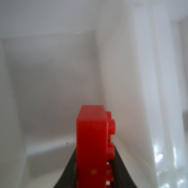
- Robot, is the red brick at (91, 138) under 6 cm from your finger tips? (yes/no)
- Yes.
